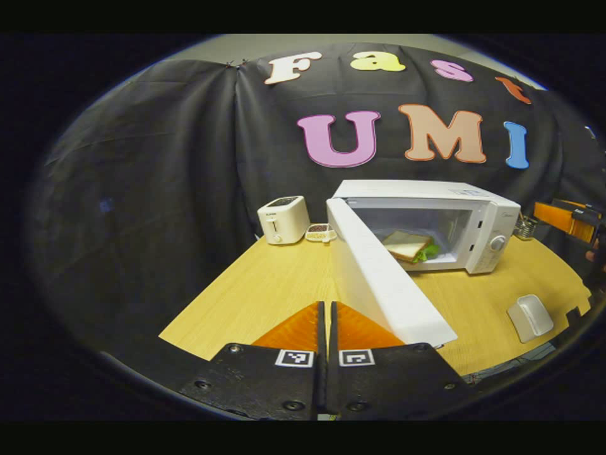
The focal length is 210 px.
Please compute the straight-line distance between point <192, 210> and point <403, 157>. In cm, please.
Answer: As the crow flies, point <192, 210> to point <403, 157> is 82.2cm.
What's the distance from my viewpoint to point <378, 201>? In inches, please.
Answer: The estimated depth of point <378, 201> from the camera is 13.9in.
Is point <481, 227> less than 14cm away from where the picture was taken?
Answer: no
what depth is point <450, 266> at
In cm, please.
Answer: From where the picture was taken, point <450, 266> is about 38.6cm away.
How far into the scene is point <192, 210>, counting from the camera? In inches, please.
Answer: In this image, the depth of point <192, 210> is roughly 27.2in.
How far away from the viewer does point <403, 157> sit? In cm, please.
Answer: Point <403, 157> sits 63.7cm from the camera.
